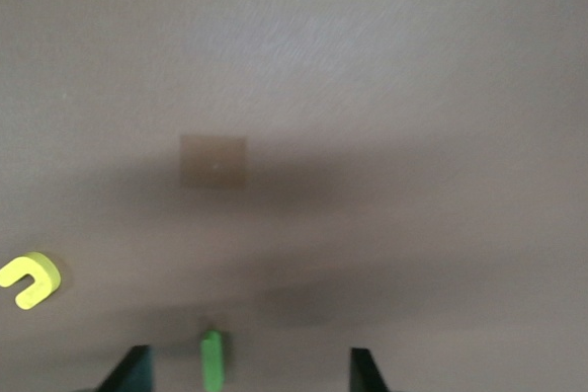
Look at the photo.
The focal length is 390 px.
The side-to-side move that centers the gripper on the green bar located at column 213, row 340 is 22mm left.
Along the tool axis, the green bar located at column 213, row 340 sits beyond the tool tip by 30mm.
